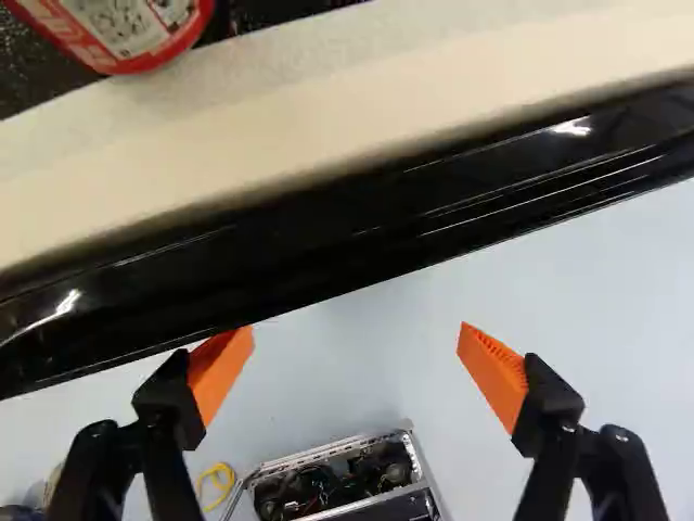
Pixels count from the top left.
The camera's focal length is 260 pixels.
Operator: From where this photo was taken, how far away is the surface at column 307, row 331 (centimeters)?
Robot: 84.6
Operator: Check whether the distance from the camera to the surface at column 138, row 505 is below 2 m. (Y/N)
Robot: Y
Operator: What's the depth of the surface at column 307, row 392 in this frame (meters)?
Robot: 0.863
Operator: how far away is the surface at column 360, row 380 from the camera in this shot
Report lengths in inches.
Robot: 34.4
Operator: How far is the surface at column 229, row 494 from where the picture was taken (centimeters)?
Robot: 85.5
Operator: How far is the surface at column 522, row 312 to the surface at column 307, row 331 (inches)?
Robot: 29.8
